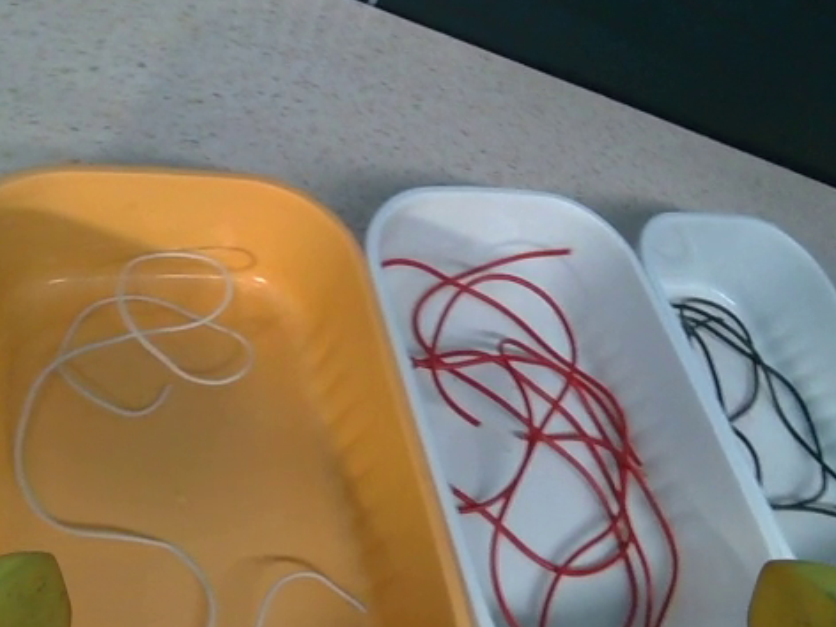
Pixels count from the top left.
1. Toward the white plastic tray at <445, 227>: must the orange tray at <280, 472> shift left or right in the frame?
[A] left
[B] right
B
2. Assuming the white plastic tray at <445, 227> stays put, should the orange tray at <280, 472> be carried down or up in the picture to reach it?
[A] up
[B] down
A
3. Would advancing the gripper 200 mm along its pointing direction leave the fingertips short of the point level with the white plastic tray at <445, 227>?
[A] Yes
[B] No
A
